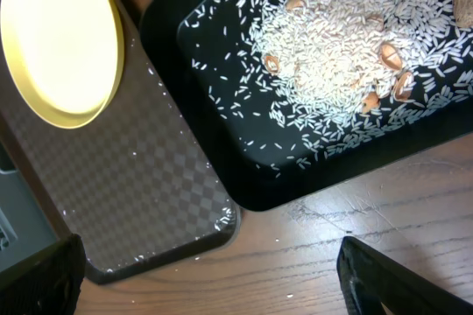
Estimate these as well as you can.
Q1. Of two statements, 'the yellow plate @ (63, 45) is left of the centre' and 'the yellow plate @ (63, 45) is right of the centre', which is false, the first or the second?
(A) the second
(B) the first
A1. A

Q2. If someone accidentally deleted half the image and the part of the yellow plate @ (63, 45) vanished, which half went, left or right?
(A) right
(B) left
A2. B

